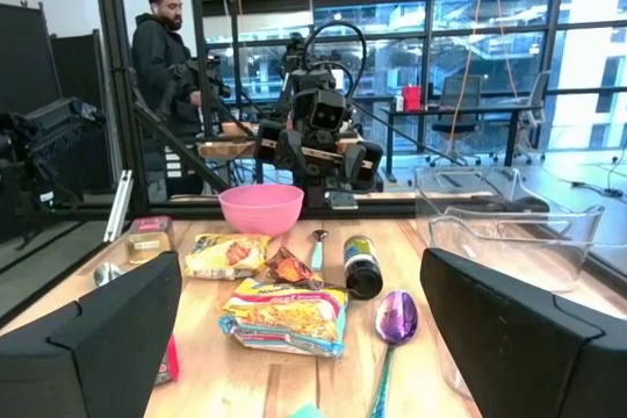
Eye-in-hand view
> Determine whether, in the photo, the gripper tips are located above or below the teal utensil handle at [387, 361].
Above.
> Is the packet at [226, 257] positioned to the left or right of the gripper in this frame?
Left.
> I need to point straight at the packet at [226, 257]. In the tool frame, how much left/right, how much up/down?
Left 7.8 centimeters, down 19.2 centimeters.
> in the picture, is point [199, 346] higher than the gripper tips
No.
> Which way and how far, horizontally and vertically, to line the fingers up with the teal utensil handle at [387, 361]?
Right 9.4 centimeters, down 20.6 centimeters.
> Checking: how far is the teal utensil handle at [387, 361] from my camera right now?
35.6 centimeters.
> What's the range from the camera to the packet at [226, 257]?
51.8 centimeters.
